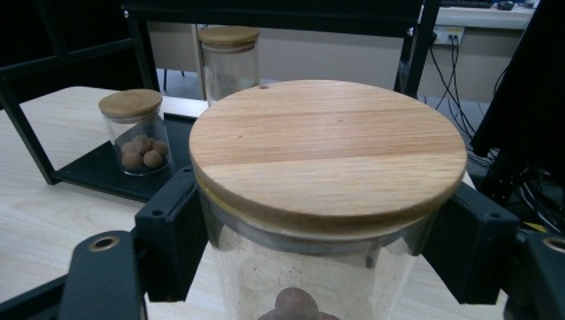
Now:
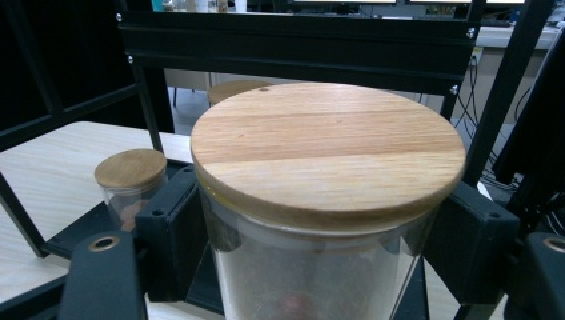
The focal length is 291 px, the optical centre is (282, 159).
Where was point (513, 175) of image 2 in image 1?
[489, 149]
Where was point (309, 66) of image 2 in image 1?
[288, 14]
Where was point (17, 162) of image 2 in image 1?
hidden
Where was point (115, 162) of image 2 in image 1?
[116, 97]
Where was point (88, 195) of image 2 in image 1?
[89, 141]
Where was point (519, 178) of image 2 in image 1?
[494, 152]
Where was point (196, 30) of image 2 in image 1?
out of view
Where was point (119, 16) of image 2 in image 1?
out of view
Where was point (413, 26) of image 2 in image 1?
out of view
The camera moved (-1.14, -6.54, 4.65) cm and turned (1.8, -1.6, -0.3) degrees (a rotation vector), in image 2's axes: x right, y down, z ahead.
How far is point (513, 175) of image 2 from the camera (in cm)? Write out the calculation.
Match in image 1: (489, 149)
Lens distortion: small
Corrected for the turn = (489, 149) rotated by (-1.8, 1.6, 0.3) degrees = (501, 159)
Shift in y = 159 - 175 = -16 px
Pixels from centre = 159 - 159 = 0 px
Depth = (focal length · move down - pixels from centre · move ahead) / shift = (291 · (-6.54) - 0 · 4.65) / (-16) = (-1903.14 - 0) / (-16) = -1903.14 / (-16) = 118.9 cm
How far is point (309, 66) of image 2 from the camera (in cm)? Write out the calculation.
Match in image 1: (288, 14)
Lens distortion: small
Corrected for the turn = (288, 14) rotated by (-1.8, 1.6, 0.3) degrees = (297, 25)
Shift in y = 25 - 66 = -41 px
Pixels from centre = 25 - 159 = -134 px
Depth = (focal length · move down - pixels from centre · move ahead) / shift = (291 · (-6.54) - (-134) · 4.65) / (-41) = (-1903.14 - (-623.1)) / (-41) = -1280.04 / (-41) = 31.2 cm
